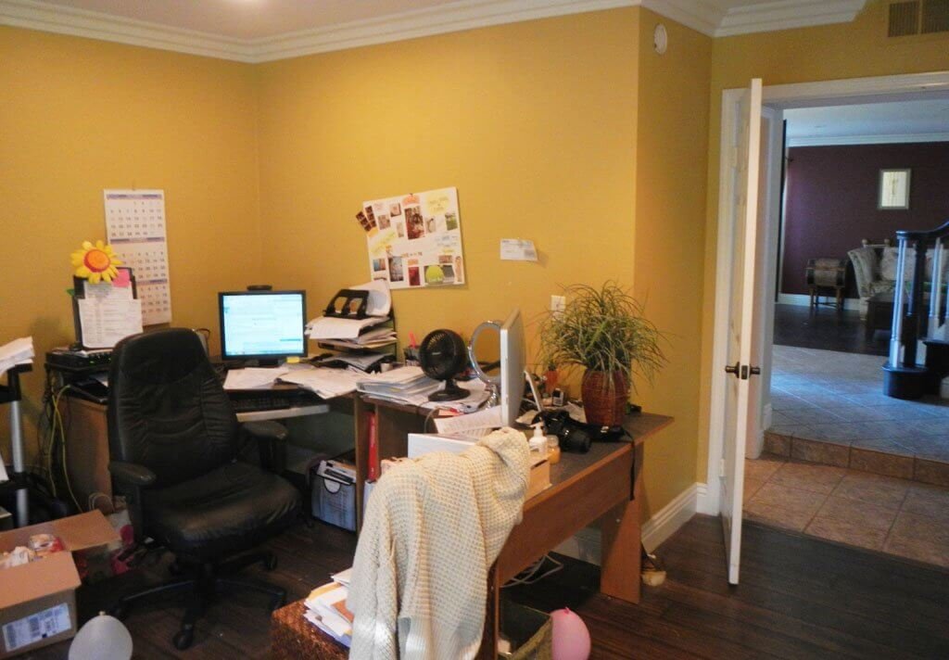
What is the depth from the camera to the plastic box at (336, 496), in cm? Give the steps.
Edge pixels: (334, 459), (334, 526)
True span across the view ≈ 31.8 cm
Span in the image = 526 - 459 = 67 px
Focal length ≈ 770 px
Distance = focal length · true span / span in the image = 770 · 31.8 / 67 = 365.5 cm
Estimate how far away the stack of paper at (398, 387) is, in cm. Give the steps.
Edge pixels: (357, 380), (438, 386)
True span across the view ≈ 34.0 cm
Span in the image = √((438 - 357)² + (386 - 380)²) = 81 px
Distance = focal length · true span / span in the image = 770 · 34.0 / 81 = 323.2 cm
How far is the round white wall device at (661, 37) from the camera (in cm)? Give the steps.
Edge pixels: (661, 23), (660, 54)
True span across the view ≈ 12.6 cm
Span in the image = √((661 - 660)² + (54 - 23)²) = 31 px
Distance = focal length · true span / span in the image = 770 · 12.6 / 31 = 313.0 cm
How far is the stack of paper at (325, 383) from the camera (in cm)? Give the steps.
Edge pixels: (279, 379), (357, 386)
True span across the view ≈ 35.0 cm
Span in the image = √((357 - 279)² + (386 - 379)²) = 78 px
Distance = focal length · true span / span in the image = 770 · 35.0 / 78 = 345.5 cm
